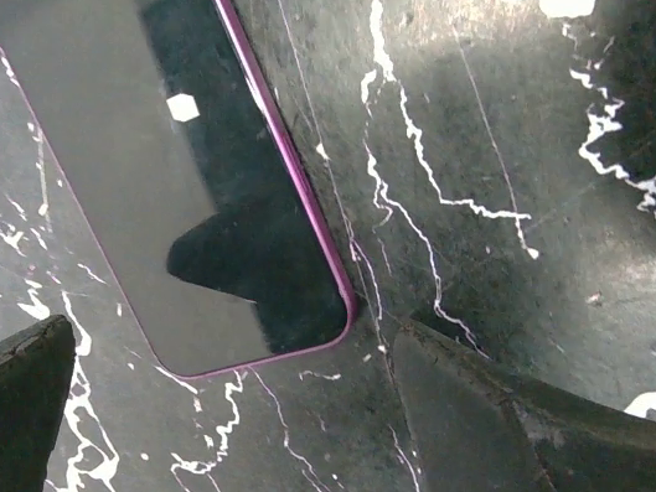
Under 15 inches from the camera, pixel x=96, y=236?
[A] Yes [B] No
[A] Yes
Where along the depth axis is pixel x=213, y=3, counting from the camera?
[A] 31.0 inches [B] 17.4 inches [C] 9.8 inches [D] 5.5 inches
[D] 5.5 inches
depth check: pixel x=5, y=0 vs pixel x=421, y=417, which is farther
[A] pixel x=421, y=417 [B] pixel x=5, y=0
[B] pixel x=5, y=0
